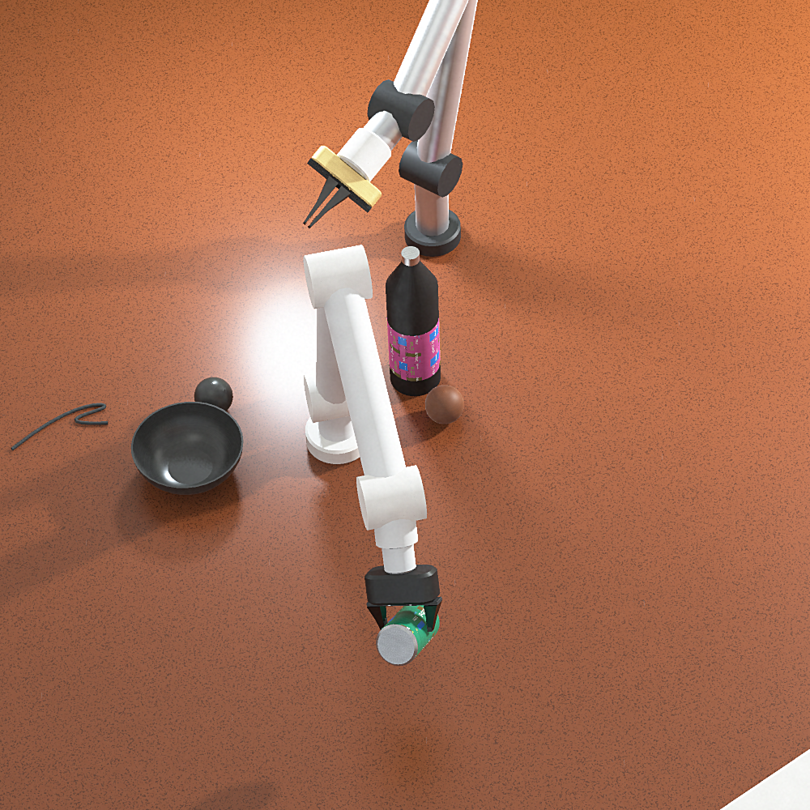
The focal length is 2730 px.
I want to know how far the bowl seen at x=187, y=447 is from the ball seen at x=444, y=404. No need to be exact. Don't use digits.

Forty-four centimetres

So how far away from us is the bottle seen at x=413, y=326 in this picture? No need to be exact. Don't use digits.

Four hundred fifty-six centimetres

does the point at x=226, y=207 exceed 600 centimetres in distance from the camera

No

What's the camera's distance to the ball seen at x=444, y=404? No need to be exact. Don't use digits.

Four hundred sixty centimetres

